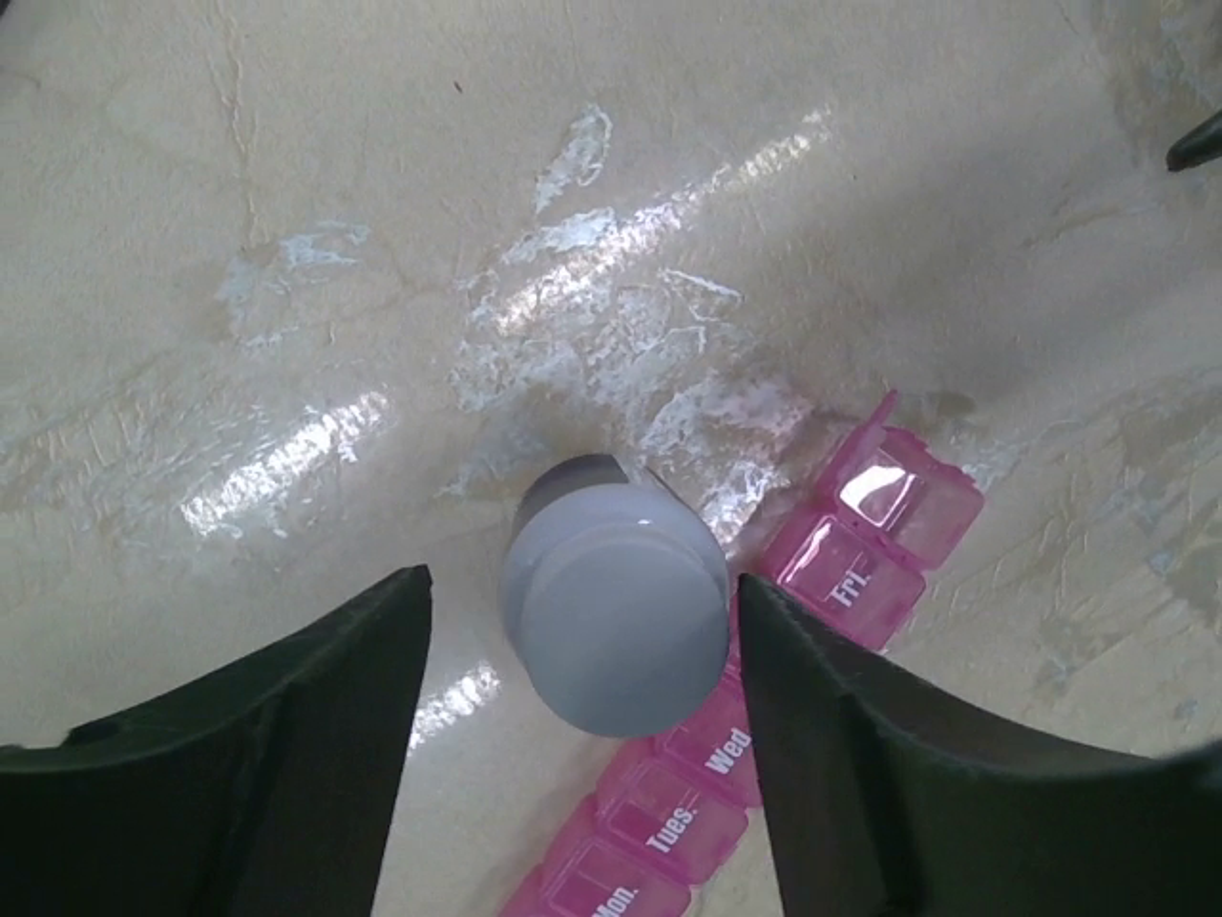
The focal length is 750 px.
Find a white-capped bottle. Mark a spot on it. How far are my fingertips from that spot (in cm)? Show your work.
Where the fingertips would meet: pixel (581, 587), depth ≈ 14.8 cm
White-capped bottle: pixel (615, 612), depth ≈ 13.5 cm
Forward = object depth − fingertip depth = 13.5 − 14.8 = -1.3 cm
Right of the fingertips ≈ 0.7 cm
Down from the fingertips ≈ 0.2 cm
Total distance = √(forward² + right² + down²) = √((-1.3)² + 0.7² + 0.2²) = 1.5 cm
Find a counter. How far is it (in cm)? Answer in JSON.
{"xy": [287, 232], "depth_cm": 20.4}
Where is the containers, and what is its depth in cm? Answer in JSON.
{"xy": [850, 574], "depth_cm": 20.7}
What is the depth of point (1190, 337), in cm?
23.1
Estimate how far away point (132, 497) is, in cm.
20.9
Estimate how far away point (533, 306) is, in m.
0.21
